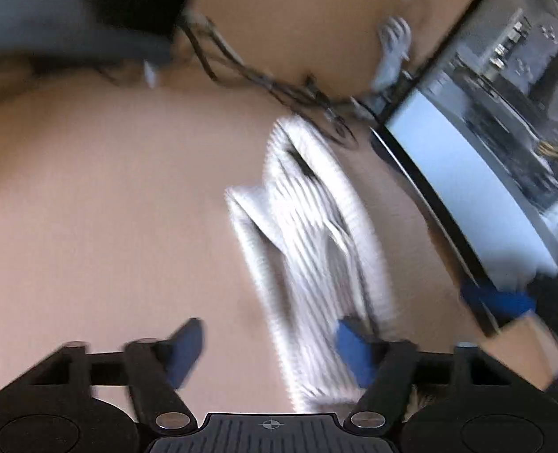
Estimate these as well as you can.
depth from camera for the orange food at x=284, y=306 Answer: I can't spot any orange food.
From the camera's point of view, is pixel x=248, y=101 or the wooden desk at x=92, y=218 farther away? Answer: Pixel x=248, y=101.
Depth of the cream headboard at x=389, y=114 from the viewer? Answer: I'd need a view that shows the cream headboard, and this one doesn't.
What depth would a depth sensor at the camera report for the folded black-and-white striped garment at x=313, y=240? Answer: 168 millimetres.
